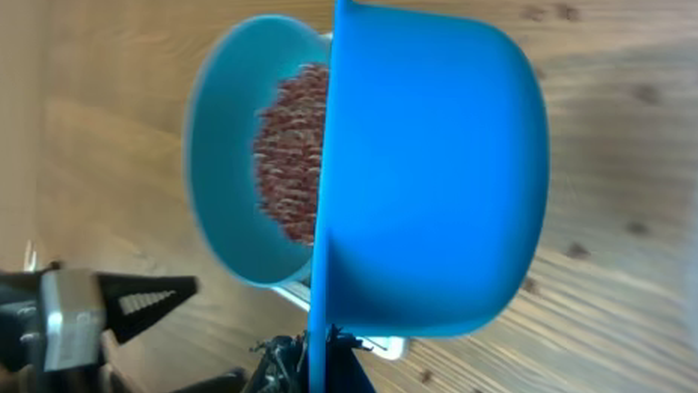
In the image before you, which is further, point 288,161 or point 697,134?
point 288,161

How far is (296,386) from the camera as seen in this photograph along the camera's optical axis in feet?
0.235

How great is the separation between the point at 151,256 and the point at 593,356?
51.0 centimetres

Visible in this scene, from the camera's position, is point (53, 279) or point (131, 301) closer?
point (53, 279)

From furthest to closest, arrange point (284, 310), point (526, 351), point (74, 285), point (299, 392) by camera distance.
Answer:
point (284, 310) > point (526, 351) > point (74, 285) > point (299, 392)

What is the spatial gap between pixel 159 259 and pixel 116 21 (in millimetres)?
351

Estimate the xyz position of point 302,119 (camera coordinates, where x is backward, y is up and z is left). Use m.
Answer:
(-0.343, 0.054, 0.033)

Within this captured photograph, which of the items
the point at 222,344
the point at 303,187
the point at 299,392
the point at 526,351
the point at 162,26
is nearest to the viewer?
the point at 299,392

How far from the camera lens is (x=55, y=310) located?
245 mm

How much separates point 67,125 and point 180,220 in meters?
0.413

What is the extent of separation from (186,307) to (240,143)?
0.878 feet

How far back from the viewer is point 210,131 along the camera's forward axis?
14.19 inches

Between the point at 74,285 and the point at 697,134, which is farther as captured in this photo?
the point at 74,285

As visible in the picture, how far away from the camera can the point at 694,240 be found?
243 millimetres

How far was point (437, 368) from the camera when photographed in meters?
0.338

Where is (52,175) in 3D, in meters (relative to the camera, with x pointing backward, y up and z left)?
(-0.863, 0.039, 0.545)

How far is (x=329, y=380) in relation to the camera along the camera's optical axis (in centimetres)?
7.5

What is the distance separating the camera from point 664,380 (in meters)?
0.253

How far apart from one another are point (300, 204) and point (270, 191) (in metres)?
0.033

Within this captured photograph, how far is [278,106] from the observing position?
36.0 cm

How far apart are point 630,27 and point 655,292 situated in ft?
0.446

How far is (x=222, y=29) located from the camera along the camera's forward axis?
1.633ft

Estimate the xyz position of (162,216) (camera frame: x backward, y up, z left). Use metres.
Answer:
(-0.590, -0.024, 0.230)
